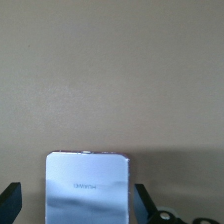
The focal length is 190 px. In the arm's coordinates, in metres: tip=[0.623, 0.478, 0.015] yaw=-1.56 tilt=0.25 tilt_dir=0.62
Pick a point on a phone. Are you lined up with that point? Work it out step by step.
Phone: pixel (87, 198)
Where the gripper would land: (79, 188)
Offset right in the image ≈ 0.006 m
Offset up in the image ≈ -0.008 m
Image right, in the arm's axes = (cos(yaw), sin(yaw)) = (cos(-1.56), sin(-1.56)) = (0.011, -1.000)
Image up, in the arm's axes = (-sin(yaw), cos(yaw)) = (1.000, 0.011)
Move = offset right × image right + offset up × image up = 0.006 × (0.011, -1.000) + (-0.008) × (1.000, 0.011) = (-0.008, -0.006) m
Goal = tip + move = (0.623, 0.478) + (-0.008, -0.006) = (0.615, 0.472) m
Distance to move = √((-0.008)² + (-0.006)²) = 0.010 m
Lined up (within 0.02 m)? 0.010 < 0.02, so yes
